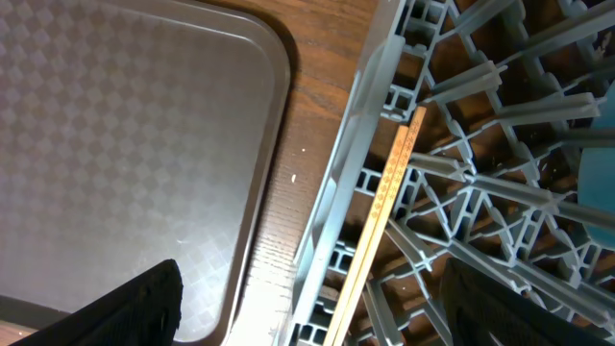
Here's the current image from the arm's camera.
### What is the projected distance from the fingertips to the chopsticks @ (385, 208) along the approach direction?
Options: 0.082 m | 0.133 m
0.133 m

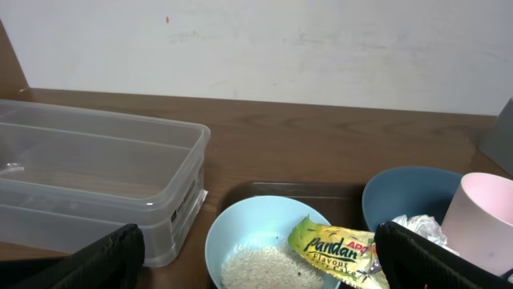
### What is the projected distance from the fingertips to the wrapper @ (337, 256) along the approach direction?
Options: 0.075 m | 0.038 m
0.075 m

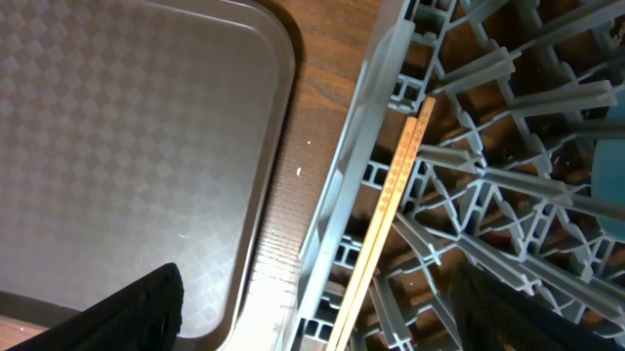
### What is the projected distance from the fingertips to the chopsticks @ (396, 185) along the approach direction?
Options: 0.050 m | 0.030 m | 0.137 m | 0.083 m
0.137 m

